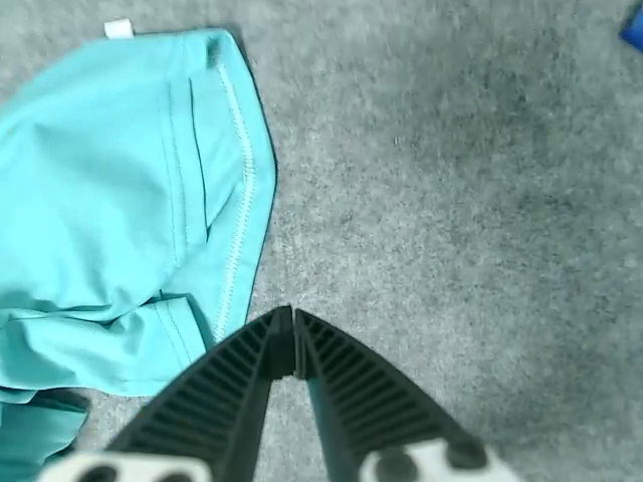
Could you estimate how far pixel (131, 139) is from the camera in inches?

8.1 inches

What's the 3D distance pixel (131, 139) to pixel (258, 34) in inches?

2.9 inches

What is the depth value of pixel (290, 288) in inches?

9.2 inches

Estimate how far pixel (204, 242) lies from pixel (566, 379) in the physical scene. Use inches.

8.1 inches

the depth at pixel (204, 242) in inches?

8.5 inches

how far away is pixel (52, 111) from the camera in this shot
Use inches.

7.9 inches

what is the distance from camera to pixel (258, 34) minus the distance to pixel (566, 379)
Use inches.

-2.0 inches

